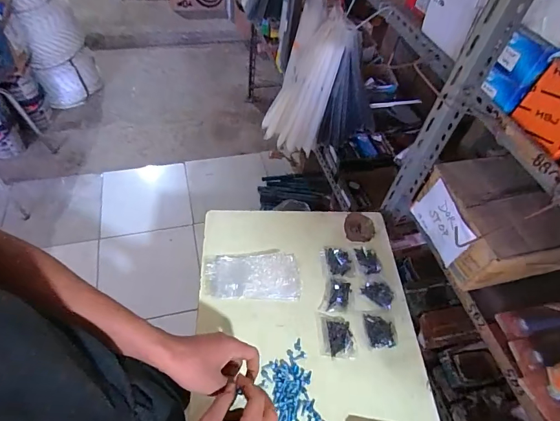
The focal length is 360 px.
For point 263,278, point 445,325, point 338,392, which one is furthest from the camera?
point 445,325

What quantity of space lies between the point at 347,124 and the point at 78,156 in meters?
1.458

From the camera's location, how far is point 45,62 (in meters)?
1.867

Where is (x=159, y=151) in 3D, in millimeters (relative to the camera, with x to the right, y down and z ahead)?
(-655, -322, 1965)

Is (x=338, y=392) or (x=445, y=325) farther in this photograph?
(x=445, y=325)

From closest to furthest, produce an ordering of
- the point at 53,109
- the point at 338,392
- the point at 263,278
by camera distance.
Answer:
1. the point at 338,392
2. the point at 263,278
3. the point at 53,109

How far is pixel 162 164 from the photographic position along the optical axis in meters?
1.909

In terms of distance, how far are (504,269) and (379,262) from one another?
218 mm

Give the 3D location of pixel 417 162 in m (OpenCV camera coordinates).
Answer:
(0.286, -0.101, 0.766)

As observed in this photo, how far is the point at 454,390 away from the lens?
31.26 inches

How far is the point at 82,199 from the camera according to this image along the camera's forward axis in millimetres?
1722

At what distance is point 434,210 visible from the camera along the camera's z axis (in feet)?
2.346

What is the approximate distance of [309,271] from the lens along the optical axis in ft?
2.391

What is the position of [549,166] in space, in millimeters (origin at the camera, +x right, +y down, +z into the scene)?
(363, -60, 500)

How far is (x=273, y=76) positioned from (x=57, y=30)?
3.759 feet

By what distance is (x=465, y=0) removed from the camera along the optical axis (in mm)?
588

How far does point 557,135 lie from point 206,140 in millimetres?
1738

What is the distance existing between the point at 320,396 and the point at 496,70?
1.892 ft

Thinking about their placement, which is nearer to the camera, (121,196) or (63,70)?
(121,196)

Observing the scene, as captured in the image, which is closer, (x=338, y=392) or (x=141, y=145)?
(x=338, y=392)

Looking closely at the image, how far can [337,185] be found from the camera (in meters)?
1.180

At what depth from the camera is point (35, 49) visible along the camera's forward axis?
1.783 metres

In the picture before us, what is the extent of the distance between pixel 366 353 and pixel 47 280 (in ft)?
1.676
